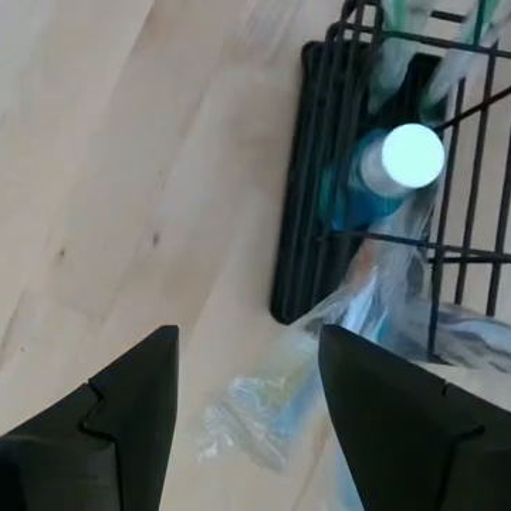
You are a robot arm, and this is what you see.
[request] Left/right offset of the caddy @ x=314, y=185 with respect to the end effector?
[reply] 4.6 cm to the right.
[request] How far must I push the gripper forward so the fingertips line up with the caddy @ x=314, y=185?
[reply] 13.9 cm.
